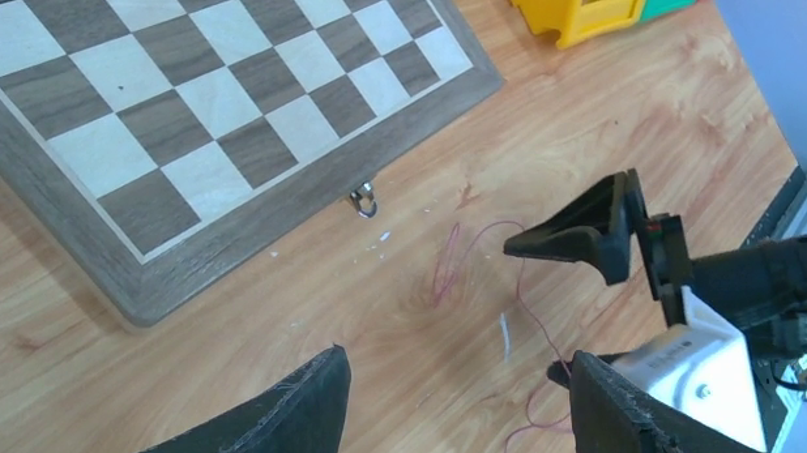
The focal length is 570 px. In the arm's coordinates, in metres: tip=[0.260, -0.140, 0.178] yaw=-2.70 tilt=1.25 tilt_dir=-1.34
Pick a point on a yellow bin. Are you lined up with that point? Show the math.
Yellow bin: at (576, 5)
Going straight down, the gripper lands at: (279, 411)
Offset right in the picture ≈ 0.175 m
Offset up in the picture ≈ 0.308 m
Picture right, in the arm's axes = (cos(yaw), sin(yaw)) = (cos(-2.70), sin(-2.70)) = (-0.904, -0.427)
Picture up, in the arm's axes = (-sin(yaw), cos(yaw)) = (0.427, -0.904)
Move = offset right × picture right + offset up × picture up = 0.175 × (-0.904, -0.427) + 0.308 × (0.427, -0.904) = (-0.027, -0.353) m
New position = tip + move = (0.260, -0.140) + (-0.027, -0.353) = (0.233, -0.493) m
Length of the move = √((-0.027)² + (-0.353)²) = 0.354 m
Lined up (within 0.02 m)? 0.354 ≥ 0.02, so no
